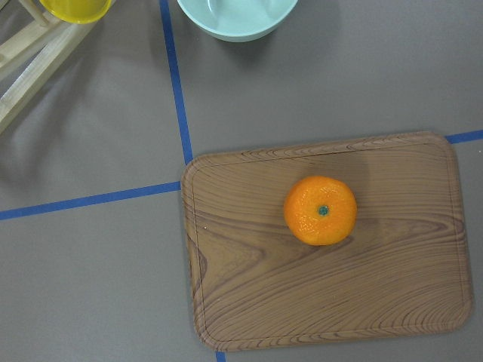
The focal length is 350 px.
Determine whether the tray at (267, 289) is narrower than 9 cm.
Answer: No.
Is the width of the orange at (319, 207) above 10 cm?
Answer: No.
how far away is the tray at (267, 289) from the camera in this shot
Answer: Roughly 37.1 cm from the viewpoint.
